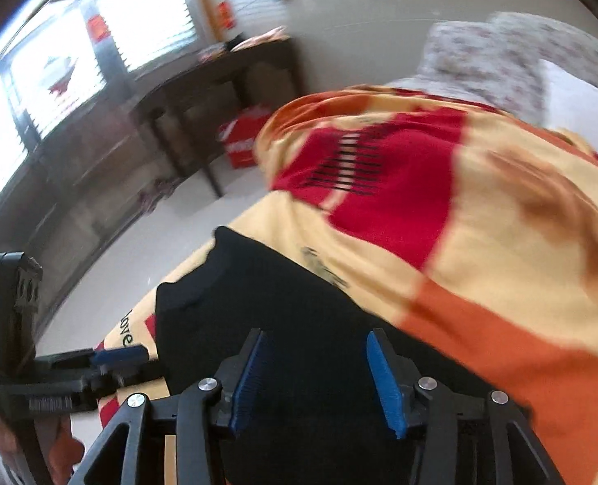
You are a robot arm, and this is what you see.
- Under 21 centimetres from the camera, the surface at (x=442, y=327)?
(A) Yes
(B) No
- A
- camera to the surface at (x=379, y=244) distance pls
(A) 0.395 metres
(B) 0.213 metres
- B
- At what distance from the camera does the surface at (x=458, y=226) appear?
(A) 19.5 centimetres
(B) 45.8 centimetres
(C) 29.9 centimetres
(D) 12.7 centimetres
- A
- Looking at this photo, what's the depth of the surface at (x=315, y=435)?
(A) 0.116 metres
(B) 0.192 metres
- A
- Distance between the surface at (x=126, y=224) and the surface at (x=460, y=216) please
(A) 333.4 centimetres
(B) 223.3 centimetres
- B
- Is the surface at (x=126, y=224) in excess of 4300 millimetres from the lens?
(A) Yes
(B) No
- B
